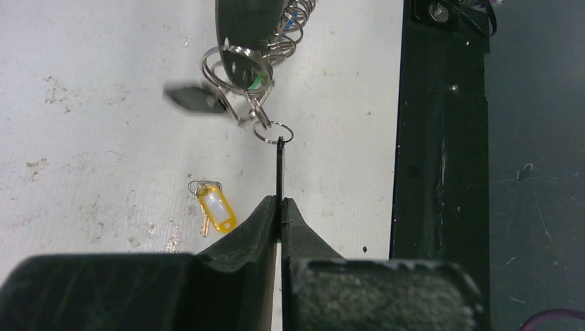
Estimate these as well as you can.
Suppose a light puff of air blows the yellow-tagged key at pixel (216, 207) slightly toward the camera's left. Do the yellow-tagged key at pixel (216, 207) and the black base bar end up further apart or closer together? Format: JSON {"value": "further apart"}
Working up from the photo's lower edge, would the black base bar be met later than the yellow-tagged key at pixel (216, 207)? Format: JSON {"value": "yes"}
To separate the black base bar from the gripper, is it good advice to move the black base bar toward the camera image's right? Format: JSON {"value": "yes"}
